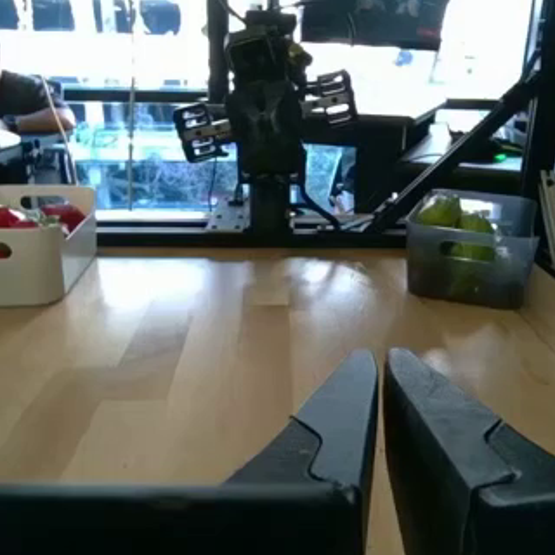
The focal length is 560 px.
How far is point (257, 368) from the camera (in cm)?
47.2
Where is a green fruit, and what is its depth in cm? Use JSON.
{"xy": [439, 214], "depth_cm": 65.8}
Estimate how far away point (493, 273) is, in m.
0.589
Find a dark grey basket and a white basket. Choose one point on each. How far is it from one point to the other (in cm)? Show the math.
Dark grey basket: pixel (486, 283), depth ~ 59.7 cm
White basket: pixel (26, 278), depth ~ 55.6 cm
Difference in the image plane ~ 46.8 cm
Depth difference = 59.7 - 55.6 = 4.1 cm
Straight-line distance = sqrt(difference in the image plane**2 + depth difference**2) = sqrt(46.8**2 + 4.1**2) = 47.0 cm
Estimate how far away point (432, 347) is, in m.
0.518
